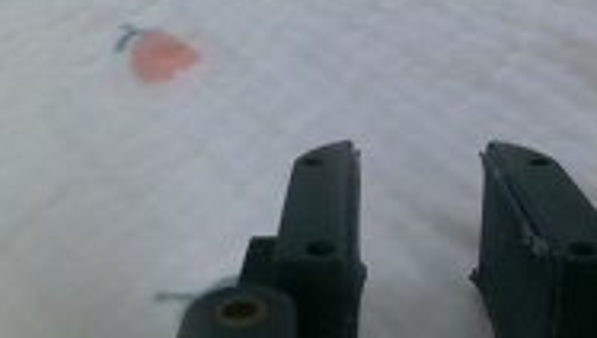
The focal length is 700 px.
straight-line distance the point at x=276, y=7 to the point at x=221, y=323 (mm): 105
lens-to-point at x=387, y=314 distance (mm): 116
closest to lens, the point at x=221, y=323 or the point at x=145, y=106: point at x=221, y=323
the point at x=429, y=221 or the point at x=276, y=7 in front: point at x=429, y=221
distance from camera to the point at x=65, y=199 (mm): 149
